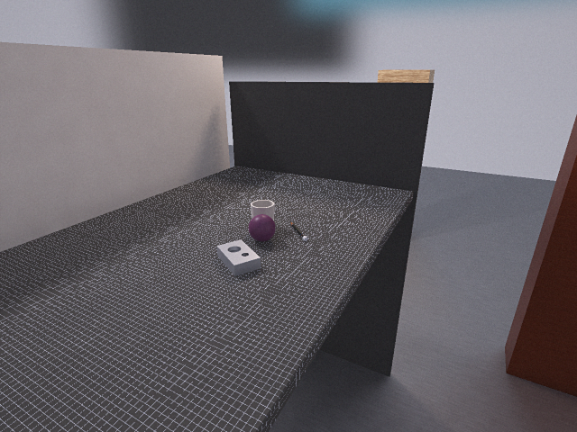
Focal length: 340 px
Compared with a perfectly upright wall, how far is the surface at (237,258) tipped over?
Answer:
88 deg
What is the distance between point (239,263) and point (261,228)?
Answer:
13.1 cm
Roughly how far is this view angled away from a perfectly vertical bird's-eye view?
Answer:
67 deg
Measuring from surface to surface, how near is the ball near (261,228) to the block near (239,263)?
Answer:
3.3 cm
